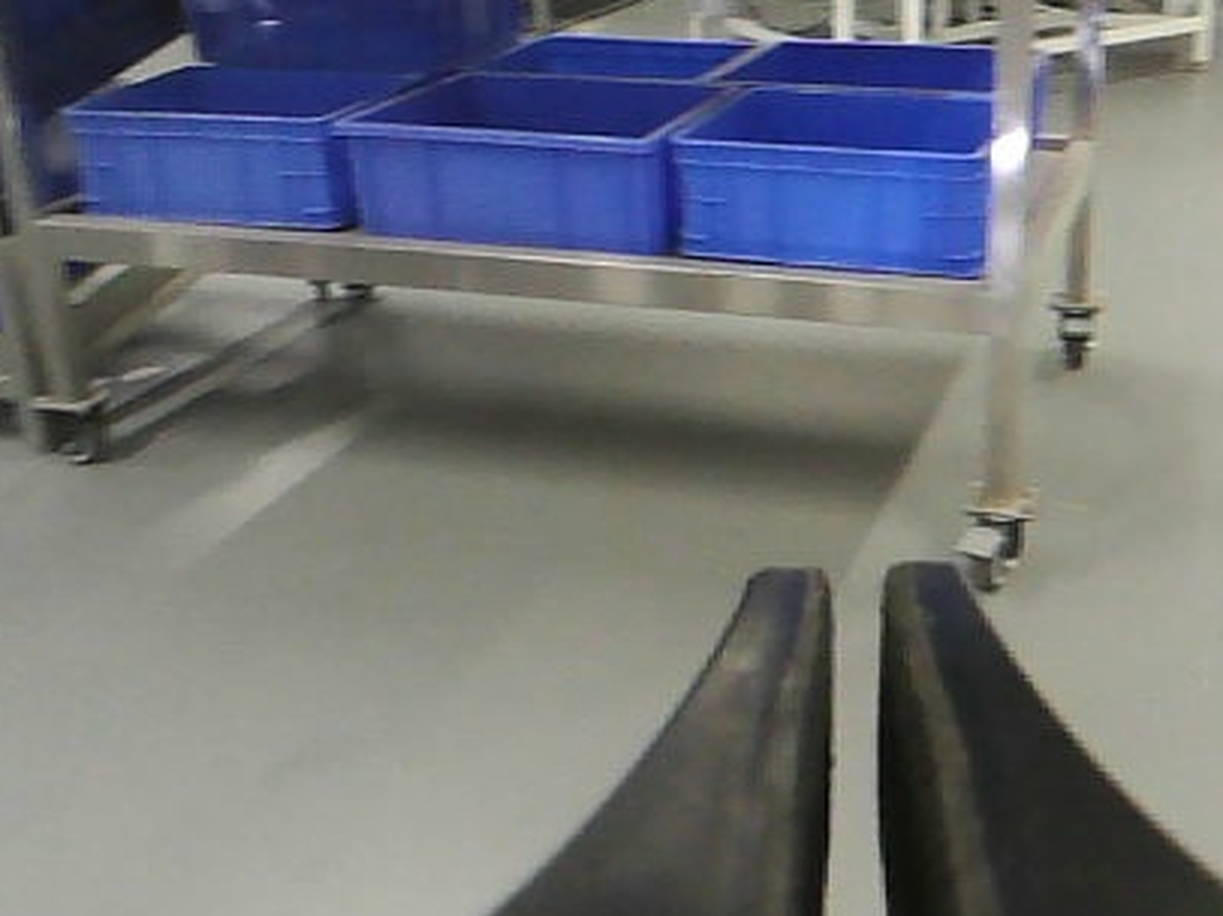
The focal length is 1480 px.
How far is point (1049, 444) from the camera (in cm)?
225.8
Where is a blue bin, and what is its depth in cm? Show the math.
Pixel: (802, 179)
Endpoints: (677, 174), (990, 187)
Span in the image = sqrt((990 - 677)^2 + (187 - 174)^2) = 313 px
True span: about 41.3 cm
Distance from the camera = focal length * true span / span in the image = 1480 * 41.3 / 313 = 195.3 cm
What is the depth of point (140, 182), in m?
2.184
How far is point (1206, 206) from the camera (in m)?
3.351
